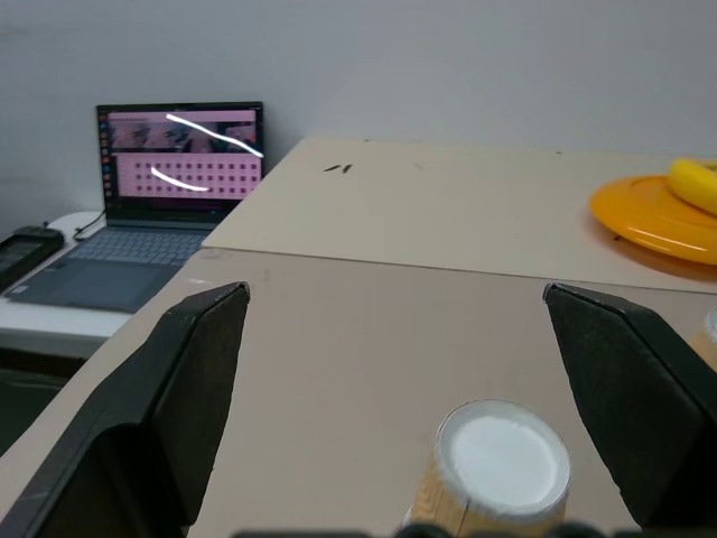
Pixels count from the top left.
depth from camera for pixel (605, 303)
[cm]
Its depth is about 8.1 cm.
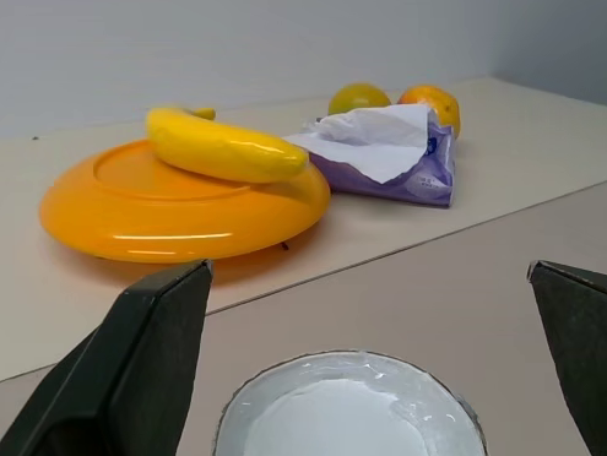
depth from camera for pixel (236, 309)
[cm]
Its depth is about 25.7 cm.
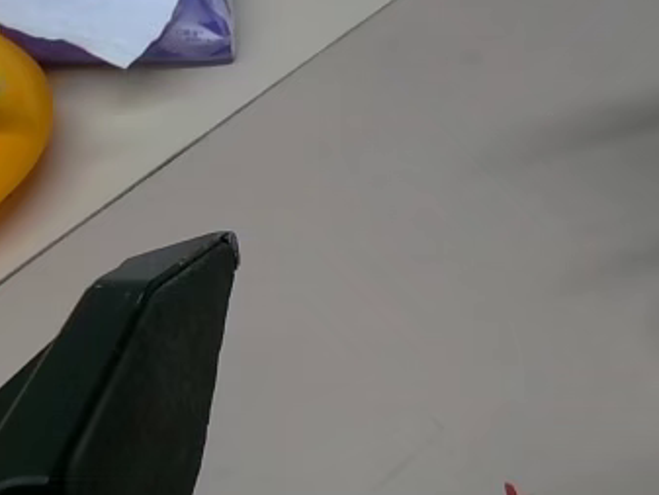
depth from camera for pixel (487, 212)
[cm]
Its depth is about 35.2 cm.
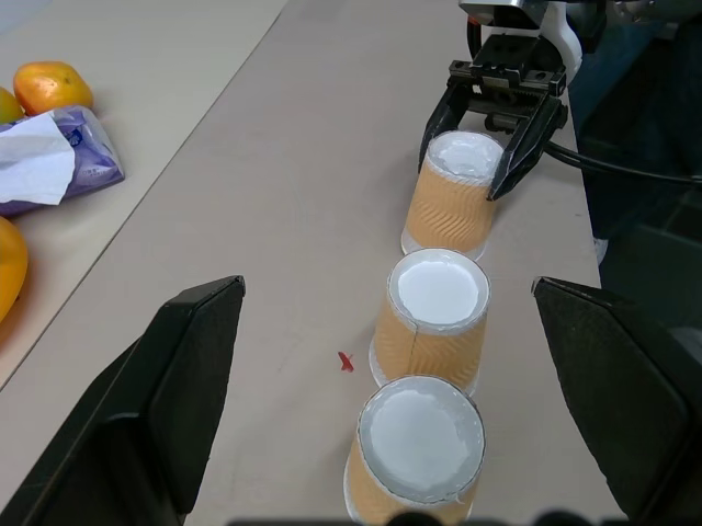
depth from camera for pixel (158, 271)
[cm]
Its depth is about 33.4 cm.
